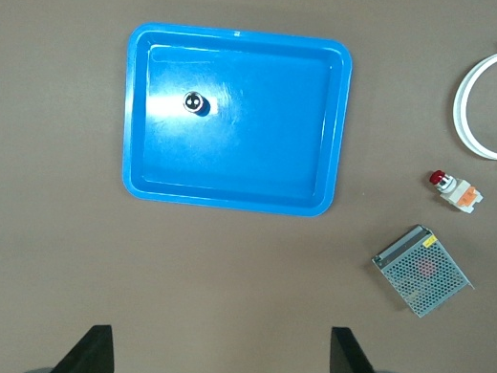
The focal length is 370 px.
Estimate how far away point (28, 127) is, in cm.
60.1
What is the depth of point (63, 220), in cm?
62.9
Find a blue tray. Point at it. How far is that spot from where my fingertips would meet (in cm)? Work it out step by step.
Where the fingertips would meet: pixel (221, 348), depth ≈ 16.4 cm
Blue tray: pixel (231, 189), depth ≈ 61.0 cm
Ahead = object depth - fingertip depth = 61.0 - 16.4 = 44.6 cm
Right of the fingertips ≈ -1.1 cm
Down from the fingertips ≈ -9.2 cm
Straight-line distance = √(ahead² + right² + down²) = √(44.6² + (-1.1)² + (-9.2)²) = 45.6 cm
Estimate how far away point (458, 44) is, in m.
0.56
